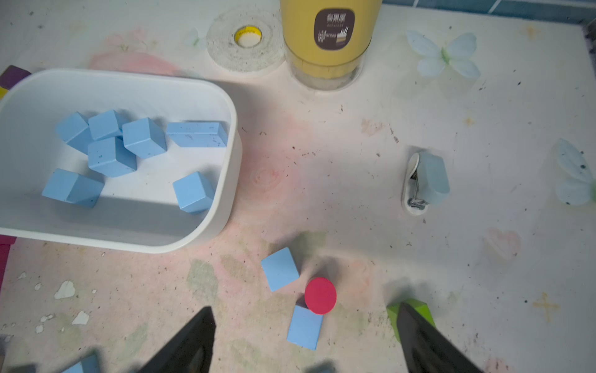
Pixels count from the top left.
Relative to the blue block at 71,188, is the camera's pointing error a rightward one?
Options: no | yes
yes
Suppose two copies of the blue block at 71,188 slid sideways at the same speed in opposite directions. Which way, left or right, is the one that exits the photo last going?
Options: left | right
right
